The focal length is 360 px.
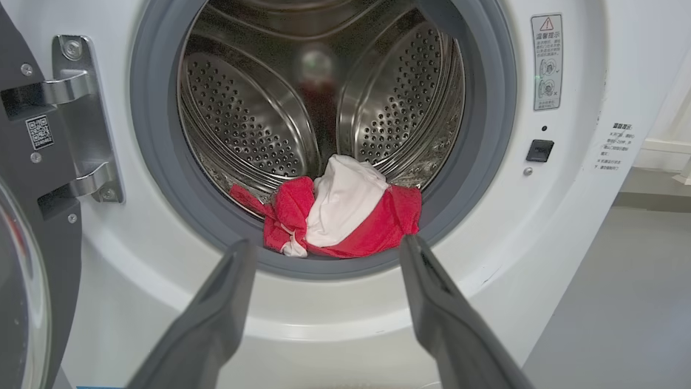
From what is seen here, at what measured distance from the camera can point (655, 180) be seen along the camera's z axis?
1.301 m

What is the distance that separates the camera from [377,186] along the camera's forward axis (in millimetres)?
429

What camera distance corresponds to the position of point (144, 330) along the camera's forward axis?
1.234ft

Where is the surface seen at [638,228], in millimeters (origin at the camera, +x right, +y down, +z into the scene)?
(927, 107, 1143)

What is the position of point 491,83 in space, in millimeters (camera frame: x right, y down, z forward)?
(121, -93, 300)

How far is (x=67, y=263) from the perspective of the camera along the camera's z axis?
26.6 cm

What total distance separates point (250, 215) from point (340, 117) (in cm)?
27.4

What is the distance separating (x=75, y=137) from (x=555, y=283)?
1.606 feet

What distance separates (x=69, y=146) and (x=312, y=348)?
0.317 metres

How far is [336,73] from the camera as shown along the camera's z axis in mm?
583

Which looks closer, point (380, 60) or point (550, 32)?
point (550, 32)

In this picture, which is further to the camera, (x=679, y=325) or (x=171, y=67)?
(x=679, y=325)

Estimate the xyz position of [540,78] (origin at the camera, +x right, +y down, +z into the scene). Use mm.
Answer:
(165, -98, 304)

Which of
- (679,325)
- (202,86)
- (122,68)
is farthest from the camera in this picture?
(679,325)

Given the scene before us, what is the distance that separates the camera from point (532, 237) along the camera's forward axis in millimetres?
376

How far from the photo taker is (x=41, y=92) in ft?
0.736

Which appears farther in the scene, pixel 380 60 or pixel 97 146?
pixel 380 60

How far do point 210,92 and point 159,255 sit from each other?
294mm

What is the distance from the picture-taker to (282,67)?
22.29 inches

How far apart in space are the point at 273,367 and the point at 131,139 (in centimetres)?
30.2

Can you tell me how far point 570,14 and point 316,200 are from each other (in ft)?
0.969

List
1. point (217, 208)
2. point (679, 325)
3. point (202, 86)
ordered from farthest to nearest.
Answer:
point (679, 325)
point (202, 86)
point (217, 208)

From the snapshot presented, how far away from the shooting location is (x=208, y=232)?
0.345 metres
